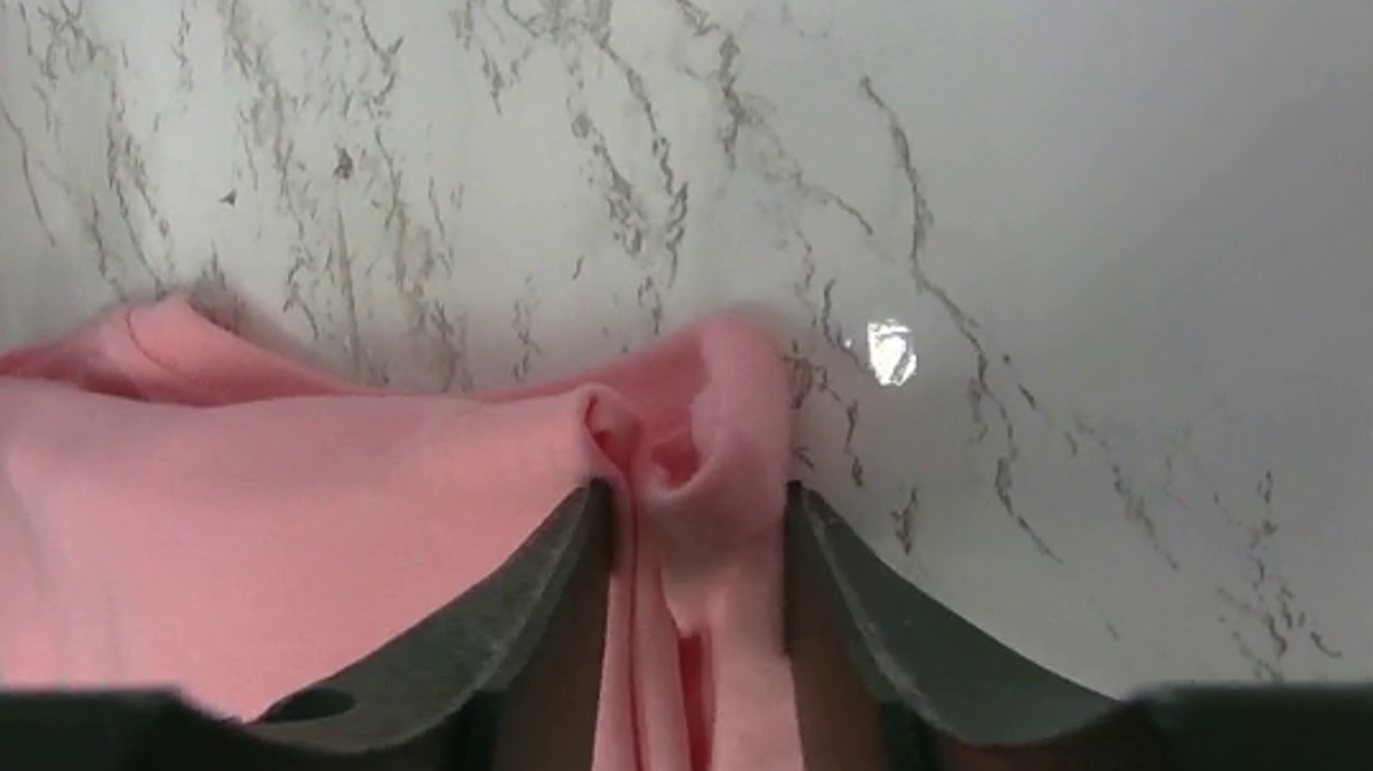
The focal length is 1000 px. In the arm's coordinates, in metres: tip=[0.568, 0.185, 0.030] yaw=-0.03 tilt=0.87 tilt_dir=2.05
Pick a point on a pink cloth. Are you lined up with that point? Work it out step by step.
Pink cloth: pixel (210, 519)
Spot straight below the gripper: (694, 514)
Error right in the image ~ -0.098 m
Error up in the image ~ -0.010 m
Image right, in the arm's axes = (cos(yaw), sin(yaw)) = (cos(-0.03), sin(-0.03)) = (1.000, -0.030)
Image up, in the arm's axes = (-sin(yaw), cos(yaw)) = (0.030, 1.000)
Move = error right * image right + error up * image up = -0.098 * (1.000, -0.030) + (-0.010) * (0.030, 1.000) = (-0.098, -0.007) m
New position = tip + move = (0.568, 0.185) + (-0.098, -0.007) = (0.470, 0.178) m
Distance to move = sqrt((-0.098)**2 + (-0.007)**2) = 0.098 m
Lined up (within 0.02 m)? 0.098 >= 0.02, so no
